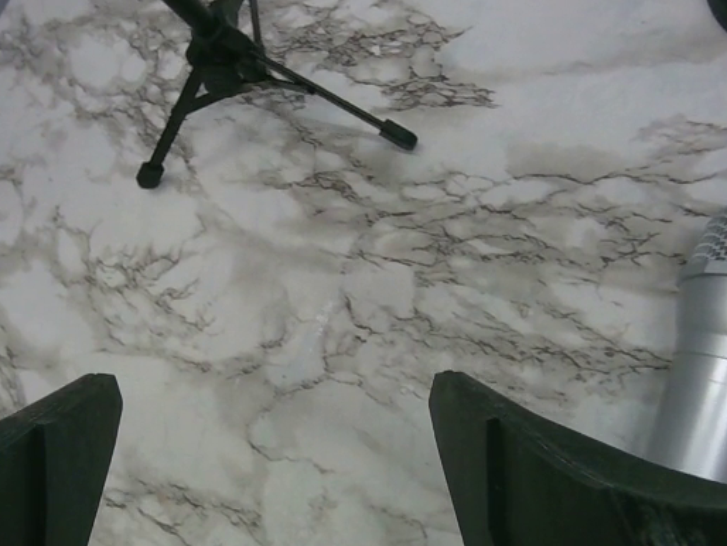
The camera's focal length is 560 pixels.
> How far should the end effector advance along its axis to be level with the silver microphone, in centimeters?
Around 1.1 cm
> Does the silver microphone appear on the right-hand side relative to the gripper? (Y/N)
Y
